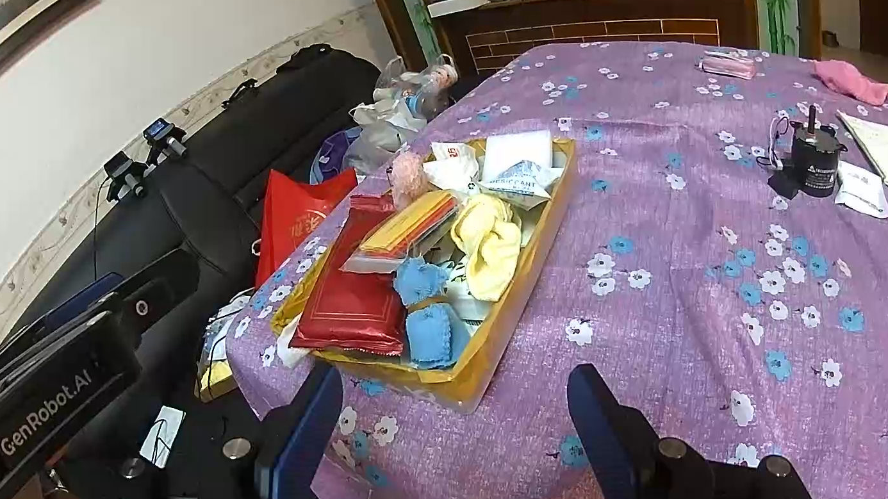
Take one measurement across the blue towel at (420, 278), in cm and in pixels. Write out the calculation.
Actual size ≈ 2.8 cm
Edges: (412, 257), (428, 297)
Apparent size = sqrt((428 - 412)^2 + (297 - 257)^2) = 43 px
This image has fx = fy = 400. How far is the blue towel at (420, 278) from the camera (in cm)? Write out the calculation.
Distance from the camera = focal length * actual size / apparent size = 400 * 2.8 / 43 = 26.0 cm
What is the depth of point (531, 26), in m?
1.227
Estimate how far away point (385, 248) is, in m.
0.262
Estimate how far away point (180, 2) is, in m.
0.944
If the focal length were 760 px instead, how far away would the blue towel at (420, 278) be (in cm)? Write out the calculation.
Distance from the camera = focal length * actual size / apparent size = 760 * 2.8 / 43 = 49.5 cm
